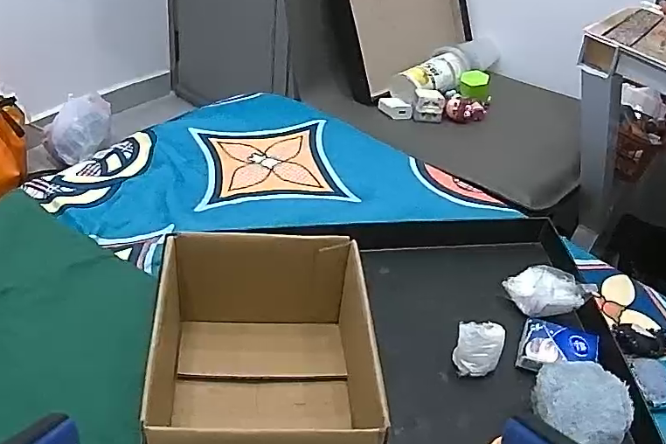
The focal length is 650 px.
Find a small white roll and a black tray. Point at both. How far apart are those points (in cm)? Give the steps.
Small white roll: pixel (477, 347), depth ≈ 53.3 cm
Black tray: pixel (432, 422), depth ≈ 51.4 cm
Gap across the image ≈ 7.3 cm
Depth gap = 53.3 - 51.4 = 1.9 cm
Distance = √(gap across the image² + depth gap²) = √(7.3² + 1.9²) = 7.5 cm
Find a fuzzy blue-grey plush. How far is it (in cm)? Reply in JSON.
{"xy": [580, 405], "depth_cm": 44.4}
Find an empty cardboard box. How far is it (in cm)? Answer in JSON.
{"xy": [266, 359], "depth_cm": 54.7}
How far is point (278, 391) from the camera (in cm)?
52.2
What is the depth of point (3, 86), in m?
1.557
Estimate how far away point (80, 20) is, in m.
1.651
